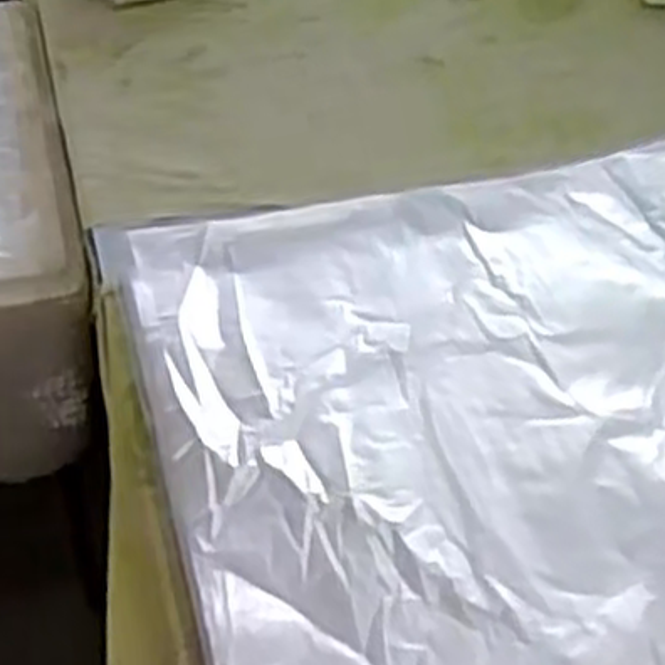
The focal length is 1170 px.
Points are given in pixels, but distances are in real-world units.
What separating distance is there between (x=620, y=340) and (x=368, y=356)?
0.103 m

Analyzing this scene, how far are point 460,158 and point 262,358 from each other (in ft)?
0.605

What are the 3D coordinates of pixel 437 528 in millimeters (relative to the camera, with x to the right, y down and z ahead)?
(36, 67, 417)

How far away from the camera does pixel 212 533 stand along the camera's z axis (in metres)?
0.408

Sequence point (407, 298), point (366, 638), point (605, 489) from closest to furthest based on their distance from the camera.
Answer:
point (366, 638), point (605, 489), point (407, 298)

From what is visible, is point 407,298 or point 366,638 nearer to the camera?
point 366,638

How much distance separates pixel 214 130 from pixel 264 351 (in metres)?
0.160

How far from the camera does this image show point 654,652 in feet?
1.276

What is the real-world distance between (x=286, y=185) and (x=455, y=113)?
0.102 m

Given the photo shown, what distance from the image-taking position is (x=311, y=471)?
0.428m

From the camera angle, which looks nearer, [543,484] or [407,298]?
[543,484]

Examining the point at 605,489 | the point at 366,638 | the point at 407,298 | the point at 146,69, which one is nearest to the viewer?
the point at 366,638

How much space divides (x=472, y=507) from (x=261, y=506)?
0.243 feet

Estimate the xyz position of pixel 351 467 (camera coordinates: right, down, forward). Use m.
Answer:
(0.007, 0.048, 0.430)

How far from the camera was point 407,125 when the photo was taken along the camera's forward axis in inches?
23.29

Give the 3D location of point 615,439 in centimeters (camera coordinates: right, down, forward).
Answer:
(10.4, 3.8, 44.1)

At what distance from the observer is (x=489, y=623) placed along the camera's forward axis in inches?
15.54

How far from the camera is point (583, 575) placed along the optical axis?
0.408 meters

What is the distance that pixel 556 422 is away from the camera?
0.449m

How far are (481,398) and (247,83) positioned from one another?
0.236 metres

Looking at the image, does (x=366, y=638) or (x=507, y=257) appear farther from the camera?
(x=507, y=257)

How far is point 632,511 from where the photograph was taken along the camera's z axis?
0.424m

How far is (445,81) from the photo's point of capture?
609mm
